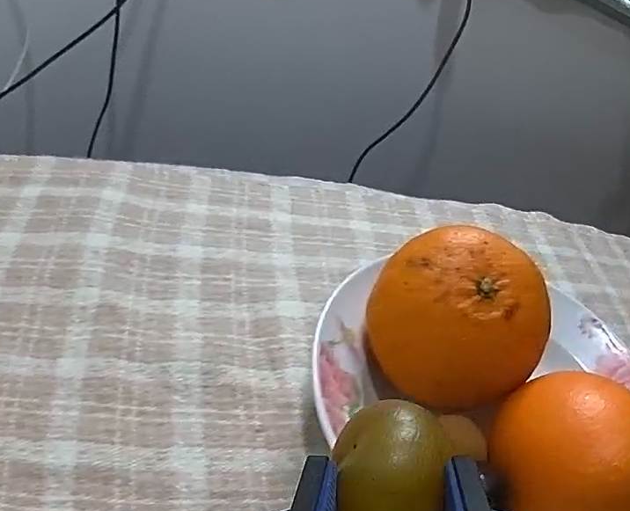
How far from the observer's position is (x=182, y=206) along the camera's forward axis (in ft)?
0.994

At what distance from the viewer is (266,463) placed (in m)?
0.194

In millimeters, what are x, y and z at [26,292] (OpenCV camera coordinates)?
(-134, 12, 226)

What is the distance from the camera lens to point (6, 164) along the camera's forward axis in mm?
292

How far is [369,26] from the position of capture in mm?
448

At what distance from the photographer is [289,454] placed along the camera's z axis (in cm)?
19.9

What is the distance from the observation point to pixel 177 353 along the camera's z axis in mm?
222

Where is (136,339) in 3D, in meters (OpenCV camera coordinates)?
(-0.077, 0.034, 0.223)

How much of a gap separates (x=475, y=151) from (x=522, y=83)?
0.090 m

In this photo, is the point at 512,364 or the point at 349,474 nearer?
the point at 349,474

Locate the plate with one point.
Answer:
(333, 356)

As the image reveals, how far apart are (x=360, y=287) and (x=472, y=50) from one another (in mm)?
337

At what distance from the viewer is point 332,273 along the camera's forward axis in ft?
0.942

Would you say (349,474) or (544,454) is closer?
(349,474)

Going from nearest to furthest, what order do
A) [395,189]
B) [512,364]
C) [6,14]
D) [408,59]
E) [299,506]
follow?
[299,506]
[512,364]
[6,14]
[408,59]
[395,189]

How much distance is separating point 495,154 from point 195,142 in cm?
30.8

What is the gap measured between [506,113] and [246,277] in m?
0.372

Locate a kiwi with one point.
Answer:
[389, 479]

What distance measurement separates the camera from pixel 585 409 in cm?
16.4
